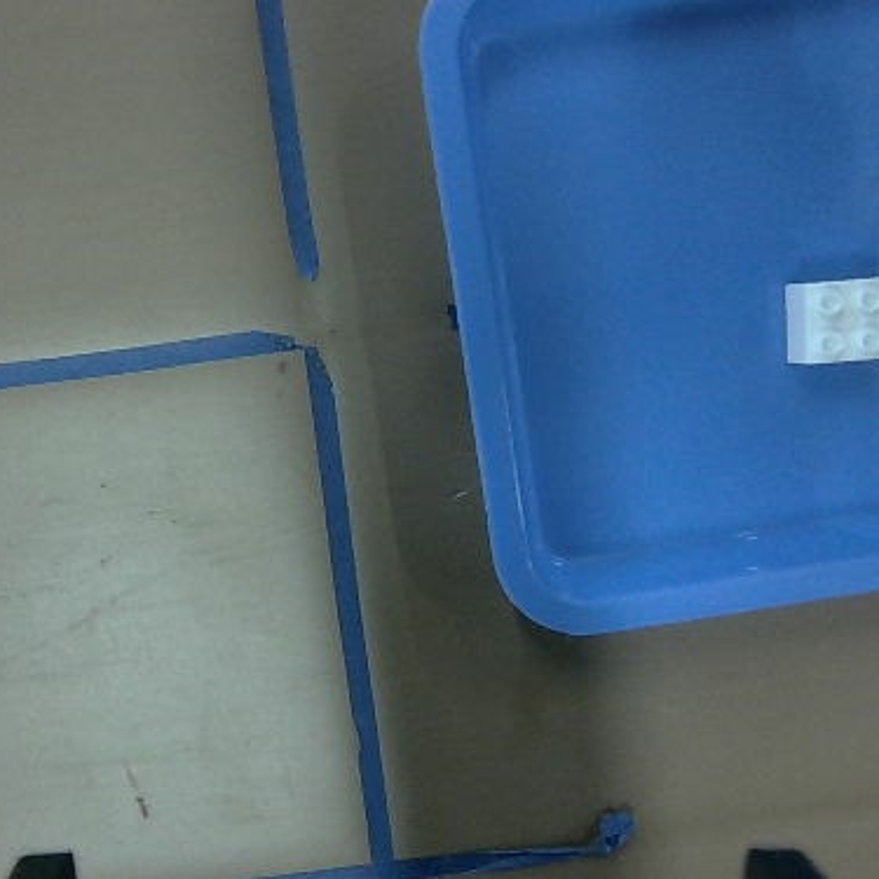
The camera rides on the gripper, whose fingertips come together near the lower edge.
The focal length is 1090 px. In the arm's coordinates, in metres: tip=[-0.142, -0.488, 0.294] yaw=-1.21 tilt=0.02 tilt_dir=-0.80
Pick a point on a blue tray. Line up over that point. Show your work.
Blue tray: at (704, 111)
Going straight down, the gripper lands at: (355, 533)
Offset right in the picture ≈ 0.143 m
Offset up in the picture ≈ 0.169 m
Picture right, in the arm's axes = (cos(yaw), sin(yaw)) = (cos(-1.21), sin(-1.21)) = (0.353, -0.936)
Picture up, in the arm's axes = (-sin(yaw), cos(yaw)) = (0.936, 0.353)
Move = offset right * picture right + offset up * picture up = 0.143 * (0.353, -0.936) + 0.169 * (0.936, 0.353) = (0.209, -0.074) m
New position = tip + move = (-0.142, -0.488) + (0.209, -0.074) = (0.067, -0.562) m
Length of the move = sqrt(0.209^2 + (-0.074)^2) = 0.222 m
Lined up before the move (within 0.02 m)? 0.222 >= 0.02, so no
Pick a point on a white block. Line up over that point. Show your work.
White block: at (833, 317)
Going straight down, the gripper lands at: (355, 533)
Offset right in the picture ≈ 0.189 m
Offset up in the picture ≈ 0.086 m
Picture right, in the arm's axes = (cos(yaw), sin(yaw)) = (cos(-1.21), sin(-1.21)) = (0.353, -0.936)
Picture up, in the arm's axes = (-sin(yaw), cos(yaw)) = (0.936, 0.353)
Move = offset right * picture right + offset up * picture up = 0.189 * (0.353, -0.936) + 0.086 * (0.936, 0.353) = (0.147, -0.147) m
New position = tip + move = (-0.142, -0.488) + (0.147, -0.147) = (0.005, -0.635) m
Length of the move = sqrt(0.147^2 + (-0.147)^2) = 0.208 m
Lined up before the move (within 0.02 m)? 0.208 >= 0.02, so no
